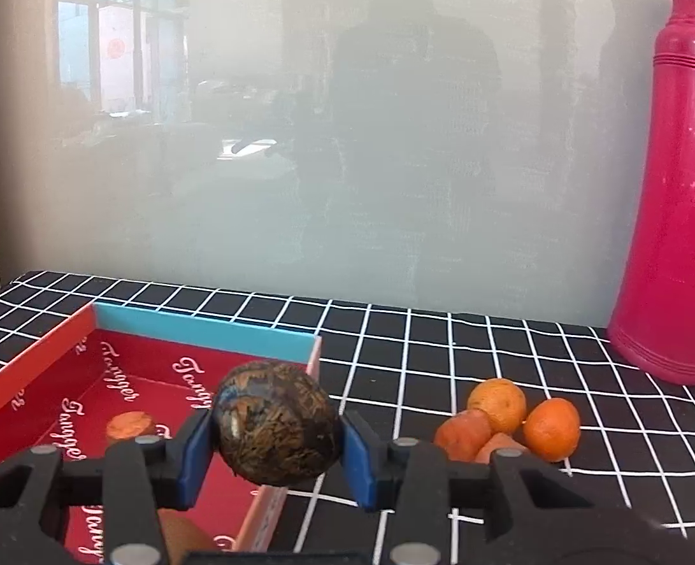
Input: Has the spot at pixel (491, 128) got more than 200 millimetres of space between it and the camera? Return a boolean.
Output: True
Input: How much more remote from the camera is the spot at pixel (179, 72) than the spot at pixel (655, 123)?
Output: By about 101 millimetres.
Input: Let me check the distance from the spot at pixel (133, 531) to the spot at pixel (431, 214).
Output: 436 millimetres or so.
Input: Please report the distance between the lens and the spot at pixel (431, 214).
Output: 464 millimetres or so.
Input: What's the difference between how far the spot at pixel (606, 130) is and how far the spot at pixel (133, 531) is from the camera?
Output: Around 349 millimetres deeper.
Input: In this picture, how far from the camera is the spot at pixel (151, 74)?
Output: Looks like 446 millimetres.
